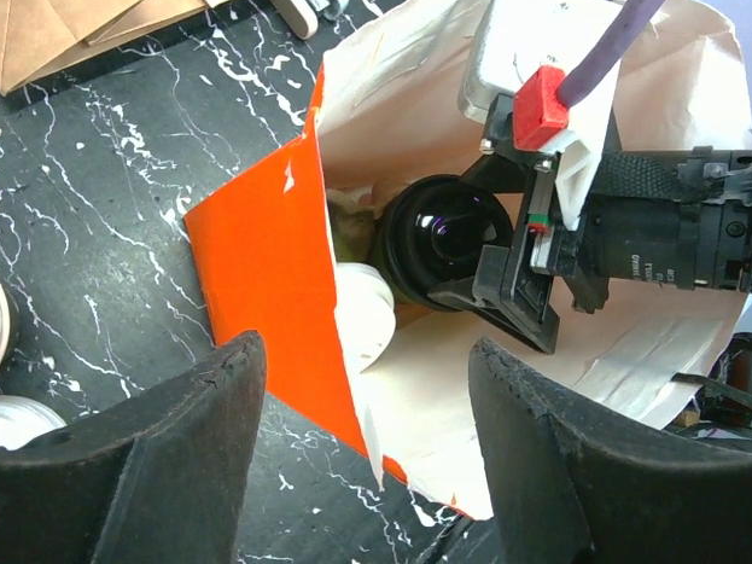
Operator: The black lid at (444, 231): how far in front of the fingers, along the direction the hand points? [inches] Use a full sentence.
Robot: Along where the gripper points, the separation between its tips and the black lid at (444, 231) is 5.8 inches.
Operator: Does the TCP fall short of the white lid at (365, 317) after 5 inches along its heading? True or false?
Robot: False.
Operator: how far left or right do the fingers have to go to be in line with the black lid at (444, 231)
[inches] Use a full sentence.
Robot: The left/right gap between the gripper fingers and the black lid at (444, 231) measures 1.8 inches to the right.
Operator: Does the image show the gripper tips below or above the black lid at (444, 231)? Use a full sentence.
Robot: In the image, the gripper tips are below the black lid at (444, 231).
